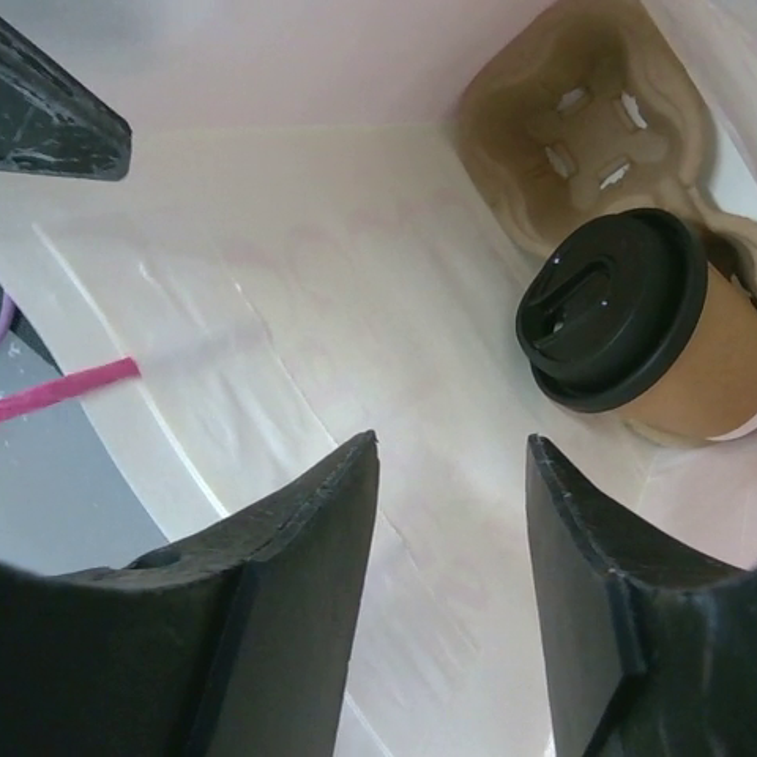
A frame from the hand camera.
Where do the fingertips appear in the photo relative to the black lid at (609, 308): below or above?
Below.
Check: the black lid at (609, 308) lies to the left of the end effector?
No.
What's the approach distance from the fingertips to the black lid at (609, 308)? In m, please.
0.083 metres forward.
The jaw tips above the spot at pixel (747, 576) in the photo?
Yes.
